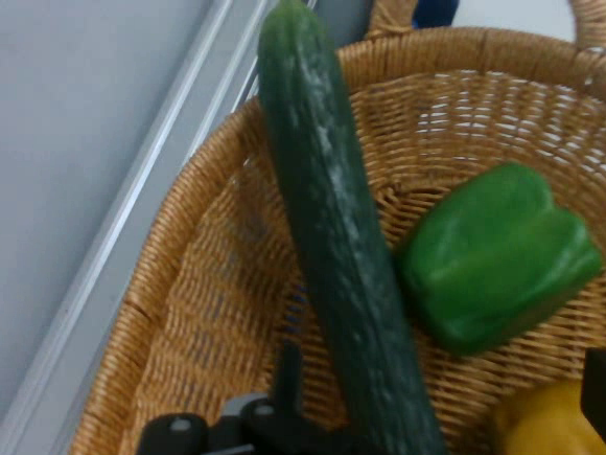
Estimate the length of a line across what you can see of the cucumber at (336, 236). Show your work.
Actual span ≈ 3.5 cm
Endpoints: (297, 248), (380, 225)
Apparent span = √((380 − 297)² + (248 − 225)²) = 86 px
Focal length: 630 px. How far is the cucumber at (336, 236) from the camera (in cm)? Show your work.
Depth = focal length × actual span / apparent span = 630 × 3.5 / 86 = 25.6 cm
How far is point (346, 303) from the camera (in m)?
0.248
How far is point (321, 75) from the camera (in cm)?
25.4
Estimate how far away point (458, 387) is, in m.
0.289
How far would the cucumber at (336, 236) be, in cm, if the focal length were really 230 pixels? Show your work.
Depth = focal length × actual span / apparent span = 230 × 3.5 / 86 = 9.4 cm
